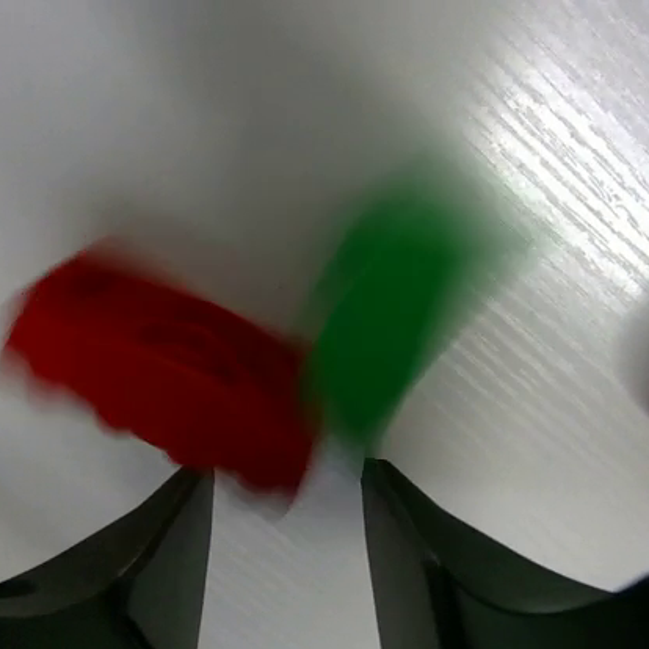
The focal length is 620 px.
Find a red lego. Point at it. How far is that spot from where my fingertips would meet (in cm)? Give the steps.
Where the fingertips would meet: at (286, 473), depth ~ 14.9 cm
Red lego: at (170, 369), depth ~ 11.3 cm
Ahead = object depth - fingertip depth = 11.3 - 14.9 = -3.6 cm
Right of the fingertips ~ -2.1 cm
Down from the fingertips ~ -2.4 cm
Straight-line distance = sqrt(ahead**2 + right**2 + down**2) = sqrt((-3.6)**2 + (-2.1)**2 + (-2.4)**2) = 4.8 cm
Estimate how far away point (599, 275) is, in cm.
12.3
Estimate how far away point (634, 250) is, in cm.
12.0
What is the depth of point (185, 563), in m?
0.109
